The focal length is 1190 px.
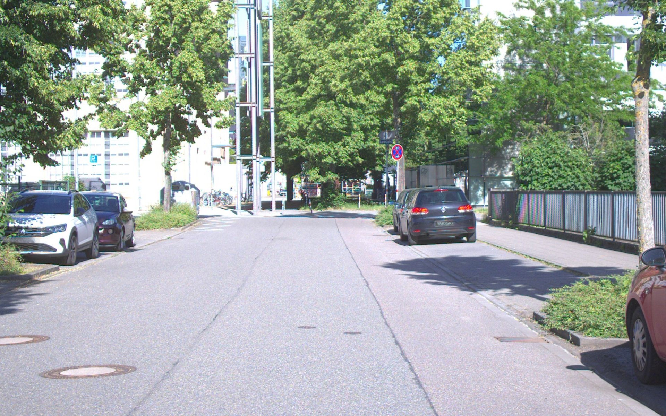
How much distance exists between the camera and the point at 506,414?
786 centimetres

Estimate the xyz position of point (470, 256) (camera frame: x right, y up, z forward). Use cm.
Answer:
(288, -107, 2447)

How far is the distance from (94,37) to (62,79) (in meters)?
1.36

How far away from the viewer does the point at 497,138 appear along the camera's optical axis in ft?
220

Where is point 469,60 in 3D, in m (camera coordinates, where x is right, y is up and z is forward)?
(5.04, 5.16, 43.07)

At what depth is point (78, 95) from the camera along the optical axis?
22589mm

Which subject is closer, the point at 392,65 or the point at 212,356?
the point at 212,356

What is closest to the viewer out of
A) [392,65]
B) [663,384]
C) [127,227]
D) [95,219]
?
[663,384]

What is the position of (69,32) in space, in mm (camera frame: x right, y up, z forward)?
(-5187, 3380, 23594)

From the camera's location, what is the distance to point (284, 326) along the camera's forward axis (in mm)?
12738

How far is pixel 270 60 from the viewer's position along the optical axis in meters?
63.6

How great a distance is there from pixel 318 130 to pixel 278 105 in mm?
2676

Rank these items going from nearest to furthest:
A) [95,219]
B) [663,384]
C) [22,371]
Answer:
[663,384] → [22,371] → [95,219]

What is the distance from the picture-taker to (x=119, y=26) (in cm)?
2249

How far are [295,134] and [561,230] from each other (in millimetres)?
40736

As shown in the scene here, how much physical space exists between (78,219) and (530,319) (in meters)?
12.7

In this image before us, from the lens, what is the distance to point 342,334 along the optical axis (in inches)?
478

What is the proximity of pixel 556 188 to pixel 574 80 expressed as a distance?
2662 cm

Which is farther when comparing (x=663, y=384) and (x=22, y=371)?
(x=22, y=371)

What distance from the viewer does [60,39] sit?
22.7 m

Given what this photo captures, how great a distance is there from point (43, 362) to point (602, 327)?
203 inches

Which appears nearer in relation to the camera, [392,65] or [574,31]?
[392,65]

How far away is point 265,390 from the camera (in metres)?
8.76
